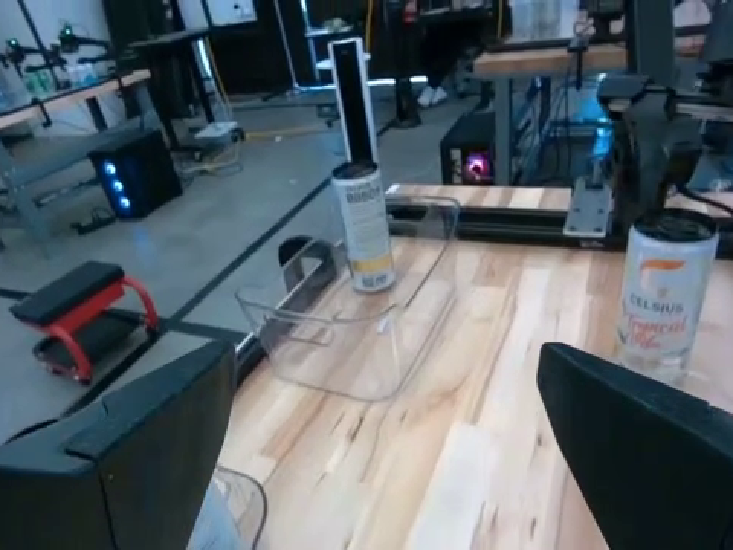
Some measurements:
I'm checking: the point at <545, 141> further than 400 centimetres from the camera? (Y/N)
N
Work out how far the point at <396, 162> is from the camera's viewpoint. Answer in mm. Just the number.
3356
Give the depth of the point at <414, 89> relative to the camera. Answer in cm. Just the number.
423.0
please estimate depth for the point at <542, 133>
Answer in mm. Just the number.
2646
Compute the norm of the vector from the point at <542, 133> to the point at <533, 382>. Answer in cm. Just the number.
245.6
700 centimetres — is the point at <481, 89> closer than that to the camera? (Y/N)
Y
